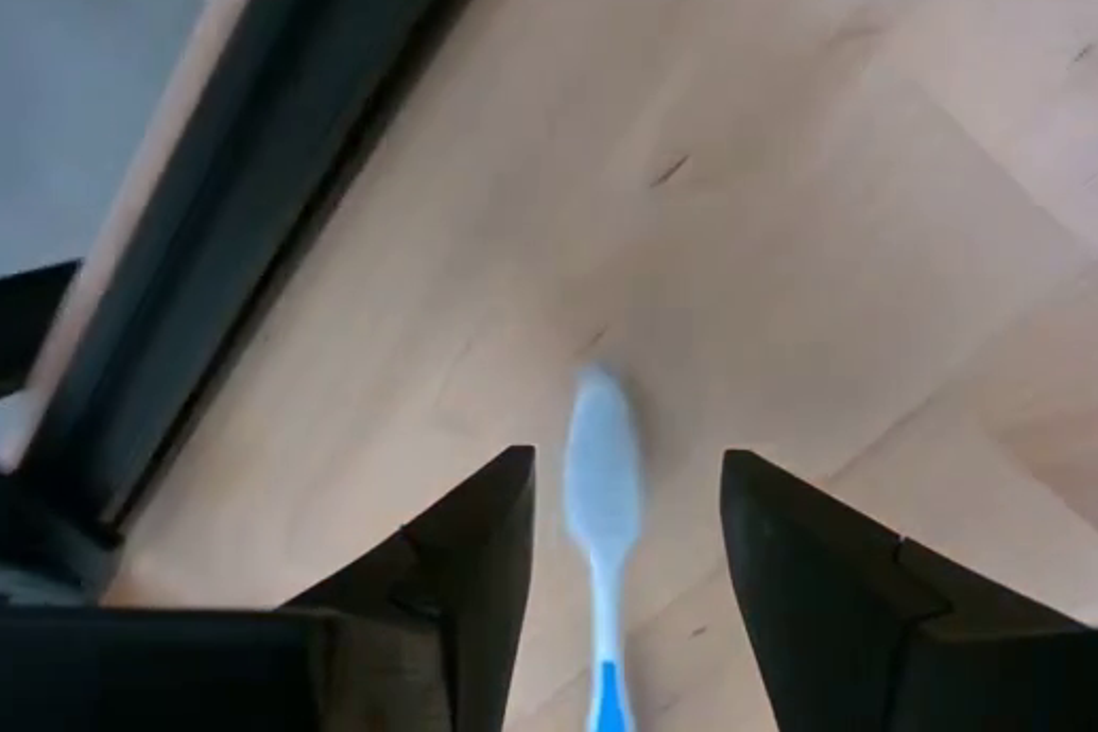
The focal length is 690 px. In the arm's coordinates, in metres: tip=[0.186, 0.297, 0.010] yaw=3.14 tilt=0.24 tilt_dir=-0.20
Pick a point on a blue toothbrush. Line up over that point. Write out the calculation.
Blue toothbrush: at (602, 525)
Where the gripper would land: (638, 438)
Error right in the picture: about -0.006 m
Error up in the picture: about -0.018 m
Picture right, in the arm's axes = (cos(yaw), sin(yaw)) = (cos(3.14), sin(3.14)) = (-1.000, 0.002)
Picture up, in the arm's axes = (-sin(yaw), cos(yaw)) = (-0.002, -1.000)
Move = error right * picture right + error up * picture up = -0.006 * (-1.000, 0.002) + (-0.018) * (-0.002, -1.000) = (0.006, 0.018) m
Goal = tip + move = (0.186, 0.297) + (0.006, 0.018) = (0.192, 0.315) m
Length of the move = sqrt(0.006^2 + 0.018^2) = 0.019 m
Lined up before moving (within 0.02 m)? 0.019 < 0.02, so yes
